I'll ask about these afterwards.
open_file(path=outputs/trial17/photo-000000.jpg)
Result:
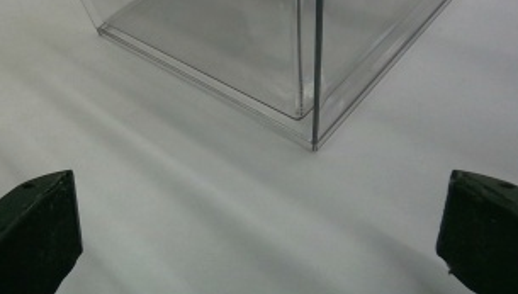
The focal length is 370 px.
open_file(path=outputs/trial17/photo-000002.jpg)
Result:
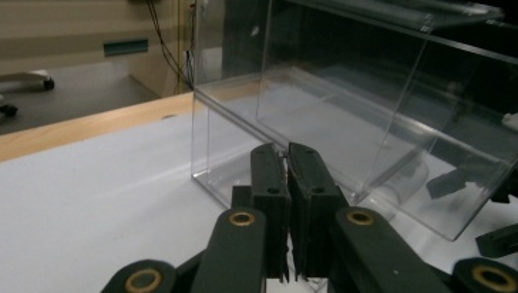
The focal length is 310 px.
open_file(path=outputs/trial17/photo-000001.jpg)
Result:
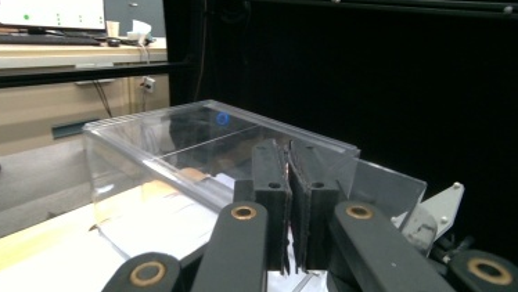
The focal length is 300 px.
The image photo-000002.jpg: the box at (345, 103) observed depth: 20 centimetres
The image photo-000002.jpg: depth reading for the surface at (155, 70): 180 centimetres
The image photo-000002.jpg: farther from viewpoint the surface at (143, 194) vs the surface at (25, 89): The surface at (25, 89)
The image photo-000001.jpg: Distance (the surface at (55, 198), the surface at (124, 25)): 122 centimetres
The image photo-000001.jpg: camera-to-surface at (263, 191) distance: 8 centimetres
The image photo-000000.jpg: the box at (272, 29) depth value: 19 centimetres
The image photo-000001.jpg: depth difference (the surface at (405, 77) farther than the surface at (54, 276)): 37 centimetres
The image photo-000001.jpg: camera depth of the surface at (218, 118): 34 centimetres
